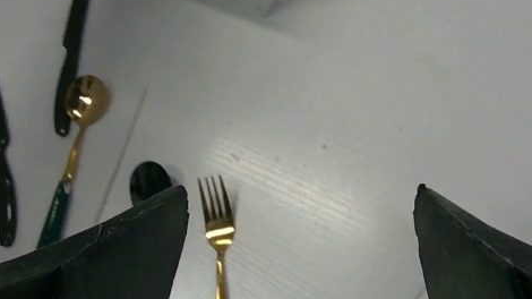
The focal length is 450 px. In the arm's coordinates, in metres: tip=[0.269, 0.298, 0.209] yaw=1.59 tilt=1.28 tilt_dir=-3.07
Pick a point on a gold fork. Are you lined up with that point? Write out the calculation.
Gold fork: pixel (216, 205)
Going straight down, the gripper lands at: (359, 272)
Offset right in the image ≈ -0.114 m
Offset up in the image ≈ 0.054 m
Image right, in the arm's axes = (cos(yaw), sin(yaw)) = (cos(1.59), sin(1.59)) = (-0.019, 1.000)
Image up, in the arm's axes = (-sin(yaw), cos(yaw)) = (-1.000, -0.019)
Move = offset right × image right + offset up × image up = -0.114 × (-0.019, 1.000) + 0.054 × (-1.000, -0.019) = (-0.052, -0.115) m
Target = tip + move = (0.269, 0.298) + (-0.052, -0.115) = (0.217, 0.183) m
Length of the move = √((-0.052)² + (-0.115)²) = 0.126 m
Lined up (within 0.02 m)? 0.126 ≥ 0.02, so no
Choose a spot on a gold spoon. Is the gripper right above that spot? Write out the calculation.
Gold spoon: pixel (87, 94)
Going straight down, the gripper lands at: (359, 272)
Offset right in the image ≈ -0.237 m
Offset up in the image ≈ 0.156 m
Image right, in the arm's axes = (cos(yaw), sin(yaw)) = (cos(1.59), sin(1.59)) = (-0.019, 1.000)
Image up, in the arm's axes = (-sin(yaw), cos(yaw)) = (-1.000, -0.019)
Move = offset right × image right + offset up × image up = -0.237 × (-0.019, 1.000) + 0.156 × (-1.000, -0.019) = (-0.151, -0.240) m
Target = tip + move = (0.269, 0.298) + (-0.151, -0.240) = (0.118, 0.058) m
Length of the move = √((-0.151)² + (-0.240)²) = 0.284 m
Lined up (within 0.02 m)? 0.284 ≥ 0.02, so no
